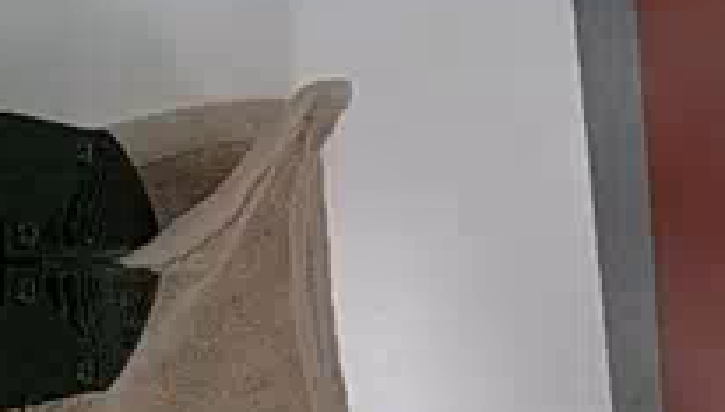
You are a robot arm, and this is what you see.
please estimate depth for the spot at pixel <276, 332>
Give it in cm. Return JSON.

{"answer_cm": 27.7}

At what distance from the camera does the spot at pixel <723, 332> appear? Give it in cm. Return JSON.

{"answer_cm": 273.7}

Tell me the distance between the camera and the spot at pixel <631, 410>. Give it in cm. Return JSON.

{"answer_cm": 230.7}

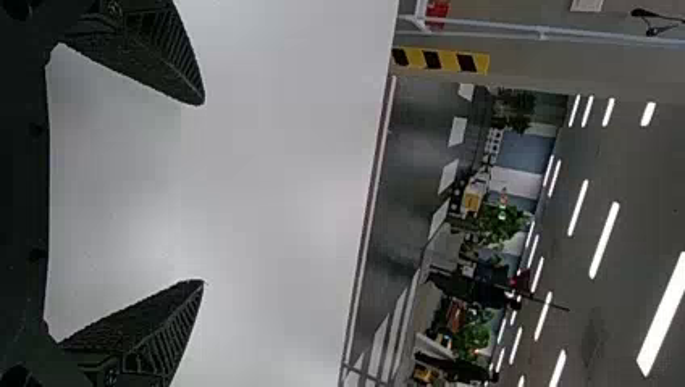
please estimate depth for the spot at pixel <186, 263>
Give it in cm. Return JSON.

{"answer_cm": 24.5}

At what distance from the camera does the spot at pixel <596, 212> appear? Give it in cm. Return JSON.

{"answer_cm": 619.0}

Tell me the distance between the camera and the spot at pixel <466, 312>. Give it in cm. Return JSON.

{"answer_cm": 1025.1}

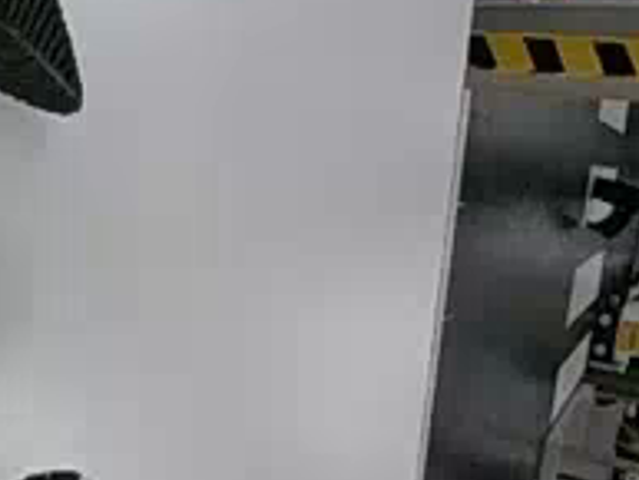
please estimate depth for the spot at pixel <134, 246>
Give it in cm. Return JSON.

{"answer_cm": 24.3}

At what distance from the camera does the spot at pixel <253, 87> appear? Give it in cm. Return JSON.

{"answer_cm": 28.9}

Tell me the distance between the camera and the spot at pixel <600, 263>. Give it in cm. Return JSON.

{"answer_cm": 767.3}

